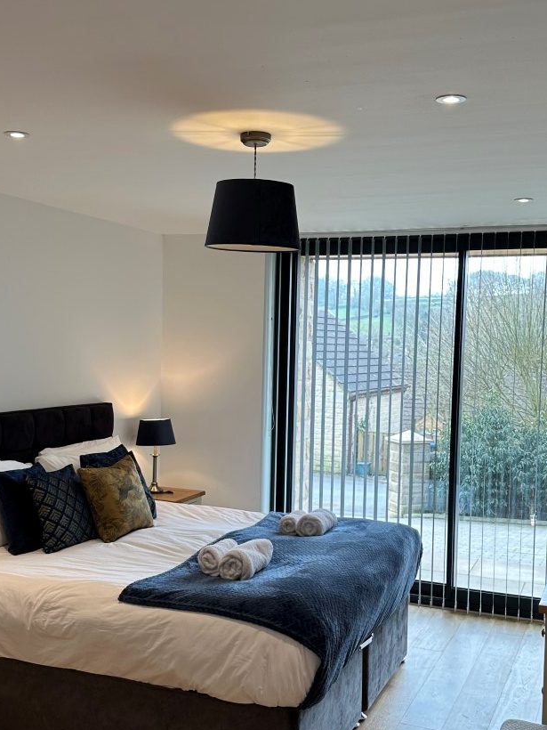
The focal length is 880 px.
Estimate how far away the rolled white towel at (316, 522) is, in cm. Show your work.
Edges: (295, 528), (336, 518)
True size ≈ 21.5 cm
Size in the image = sqrt((336 - 295)^2 + (528 - 518)^2) = 42 px
Depth = focal length * true size / size in the image = 880 * 21.5 / 42 = 450.5 cm
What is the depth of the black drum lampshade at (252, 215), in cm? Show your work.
Edges: (206, 230), (299, 230)
True size ≈ 35.2 cm
Size in the image = 299 - 206 = 93 px
Depth = focal length * true size / size in the image = 880 * 35.2 / 93 = 333.1 cm
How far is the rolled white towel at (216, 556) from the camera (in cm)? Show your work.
Edges: (230, 538), (206, 575)
True size ≈ 18.3 cm
Size in the image = sqrt((230 - 206)^2 + (575 - 538)^2) = 44 px
Depth = focal length * true size / size in the image = 880 * 18.3 / 44 = 366.0 cm
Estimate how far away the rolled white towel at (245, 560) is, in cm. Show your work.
Edges: (219, 575), (272, 543)
True size ≈ 25.9 cm
Size in the image = sqrt((272 - 219)^2 + (575 - 543)^2) = 62 px
Depth = focal length * true size / size in the image = 880 * 25.9 / 62 = 367.6 cm
